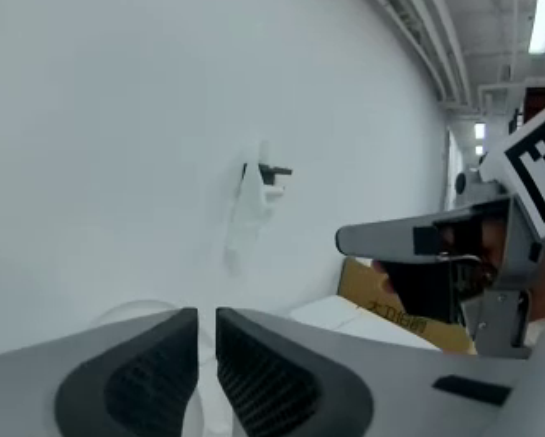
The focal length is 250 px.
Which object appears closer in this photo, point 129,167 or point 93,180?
point 93,180

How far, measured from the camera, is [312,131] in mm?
1166

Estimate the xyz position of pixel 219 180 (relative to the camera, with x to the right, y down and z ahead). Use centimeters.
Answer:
(-17.9, -13.0, 83.7)

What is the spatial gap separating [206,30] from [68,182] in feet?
2.187

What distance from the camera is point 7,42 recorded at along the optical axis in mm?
285

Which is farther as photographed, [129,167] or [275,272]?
[275,272]

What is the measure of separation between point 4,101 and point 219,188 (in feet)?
2.289

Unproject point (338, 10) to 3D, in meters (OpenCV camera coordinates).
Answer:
(0.472, -1.224, 1.241)

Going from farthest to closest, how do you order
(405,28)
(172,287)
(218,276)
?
(405,28)
(218,276)
(172,287)

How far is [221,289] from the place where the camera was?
3.087ft

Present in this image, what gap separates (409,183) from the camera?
252.6cm

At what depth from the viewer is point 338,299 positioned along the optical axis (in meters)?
1.363

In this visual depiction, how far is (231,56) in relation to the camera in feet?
2.532

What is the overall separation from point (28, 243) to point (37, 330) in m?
0.269

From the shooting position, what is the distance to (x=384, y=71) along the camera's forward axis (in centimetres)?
178.1

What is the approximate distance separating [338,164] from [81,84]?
1.263m

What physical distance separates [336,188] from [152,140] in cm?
105.0

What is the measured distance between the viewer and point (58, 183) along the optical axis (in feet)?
1.548

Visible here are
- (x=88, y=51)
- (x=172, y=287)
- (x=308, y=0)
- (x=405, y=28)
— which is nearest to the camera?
(x=88, y=51)

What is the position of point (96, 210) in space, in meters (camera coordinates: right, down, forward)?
(-0.468, -0.012, 0.558)

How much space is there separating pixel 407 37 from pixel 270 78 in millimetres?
2038

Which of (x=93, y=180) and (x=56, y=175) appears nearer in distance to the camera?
(x=56, y=175)

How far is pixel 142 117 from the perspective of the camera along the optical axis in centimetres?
59.8
